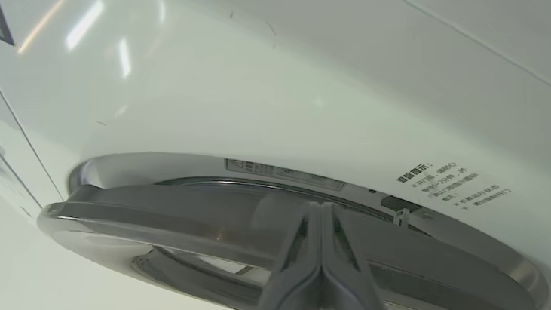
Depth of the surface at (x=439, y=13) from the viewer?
0.15 meters
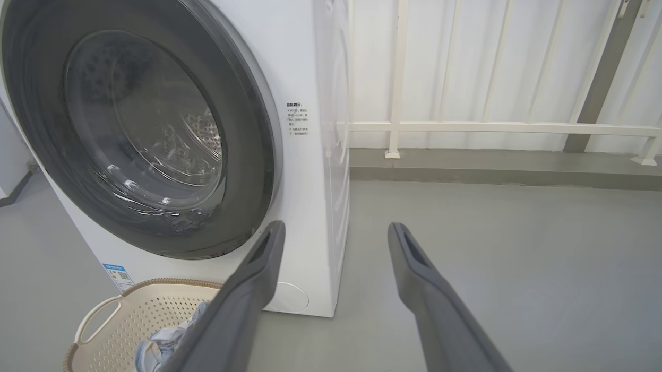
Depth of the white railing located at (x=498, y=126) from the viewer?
1.09 meters
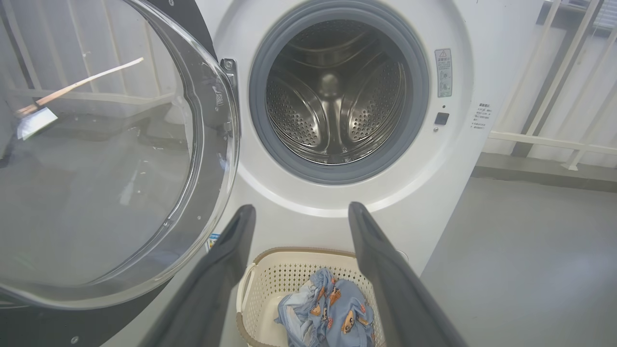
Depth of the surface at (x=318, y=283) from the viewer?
0.54 meters
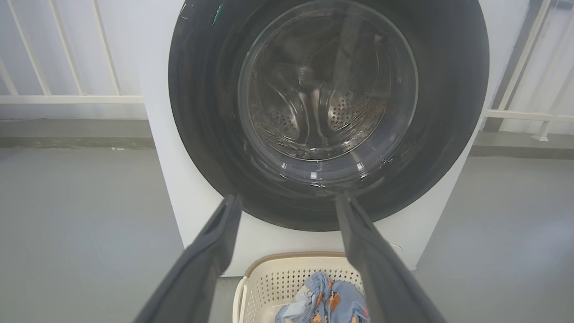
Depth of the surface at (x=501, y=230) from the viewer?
0.78 meters
